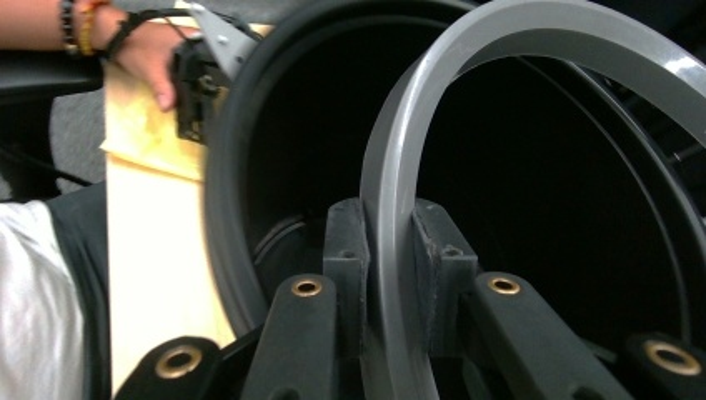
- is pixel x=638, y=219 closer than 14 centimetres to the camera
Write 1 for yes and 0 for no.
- 0
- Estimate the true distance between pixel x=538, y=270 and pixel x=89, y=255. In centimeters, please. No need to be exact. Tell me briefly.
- roughly 42 centimetres
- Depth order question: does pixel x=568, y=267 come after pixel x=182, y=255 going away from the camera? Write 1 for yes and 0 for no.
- 0
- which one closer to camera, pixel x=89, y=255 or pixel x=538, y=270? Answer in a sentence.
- Pretty sure it's pixel x=538, y=270.
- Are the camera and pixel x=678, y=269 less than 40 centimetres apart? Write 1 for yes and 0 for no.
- 1
